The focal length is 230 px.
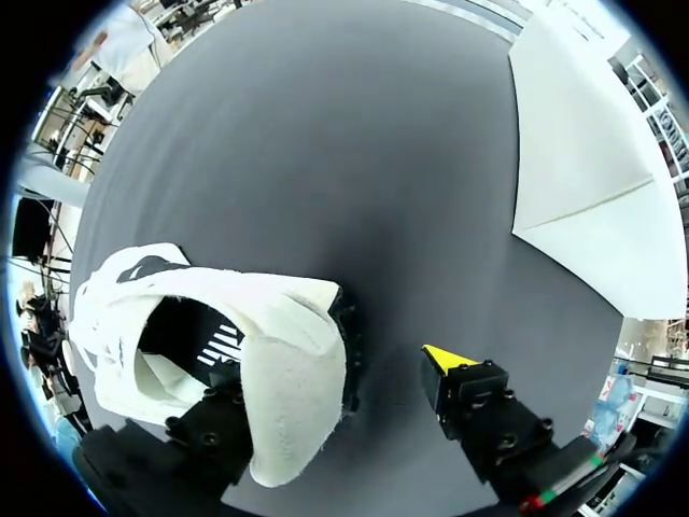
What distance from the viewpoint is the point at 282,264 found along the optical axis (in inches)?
6.16

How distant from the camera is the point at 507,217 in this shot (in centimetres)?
16.3

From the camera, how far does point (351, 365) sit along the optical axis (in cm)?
15.1

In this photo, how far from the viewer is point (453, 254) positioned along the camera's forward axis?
15.9 cm

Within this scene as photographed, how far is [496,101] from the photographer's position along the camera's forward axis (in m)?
0.18

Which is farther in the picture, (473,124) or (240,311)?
(473,124)

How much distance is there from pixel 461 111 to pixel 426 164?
8.7 cm

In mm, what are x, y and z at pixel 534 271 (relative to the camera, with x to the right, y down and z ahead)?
(155, 6, 159)

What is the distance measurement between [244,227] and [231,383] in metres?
0.12

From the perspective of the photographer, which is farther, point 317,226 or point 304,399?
point 317,226

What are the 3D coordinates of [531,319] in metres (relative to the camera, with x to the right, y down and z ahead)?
(0.152, 0.048, 0.155)

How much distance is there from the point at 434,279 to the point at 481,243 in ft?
0.17

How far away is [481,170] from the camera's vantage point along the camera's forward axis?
0.17 meters

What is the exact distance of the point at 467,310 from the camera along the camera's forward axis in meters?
0.16

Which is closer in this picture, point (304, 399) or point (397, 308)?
point (304, 399)

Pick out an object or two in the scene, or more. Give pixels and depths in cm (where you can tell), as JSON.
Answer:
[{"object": "white box", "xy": [592, 183]}, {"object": "shoe", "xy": [270, 324], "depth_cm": 7.0}]

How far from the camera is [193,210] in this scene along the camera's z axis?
15.9 centimetres

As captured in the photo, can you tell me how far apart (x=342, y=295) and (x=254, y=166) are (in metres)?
0.13
